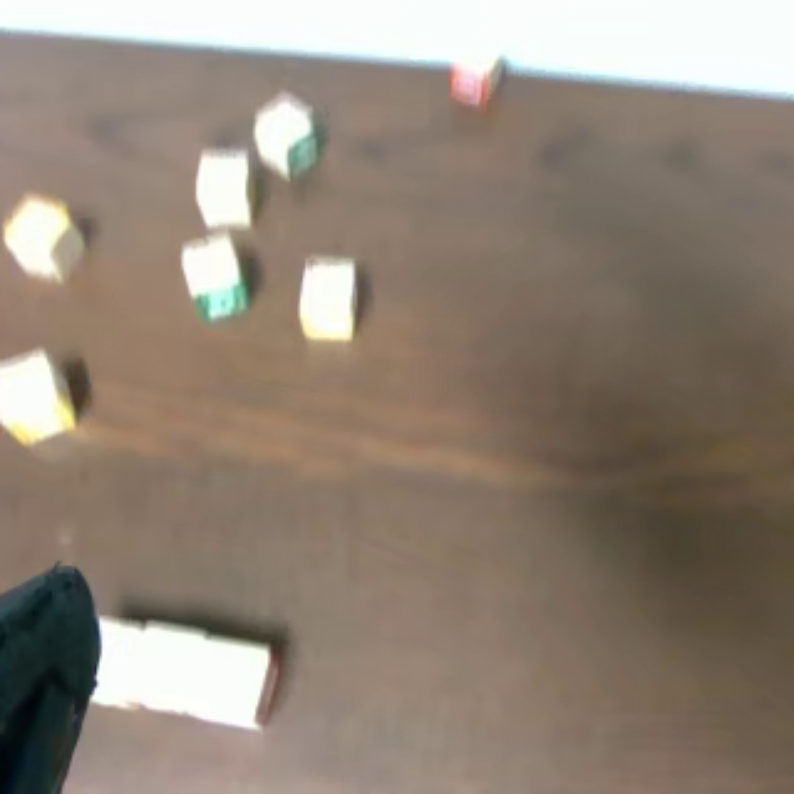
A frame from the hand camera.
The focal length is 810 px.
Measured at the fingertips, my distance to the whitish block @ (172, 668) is 333 mm.
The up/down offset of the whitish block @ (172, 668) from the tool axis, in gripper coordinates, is 220 mm down.
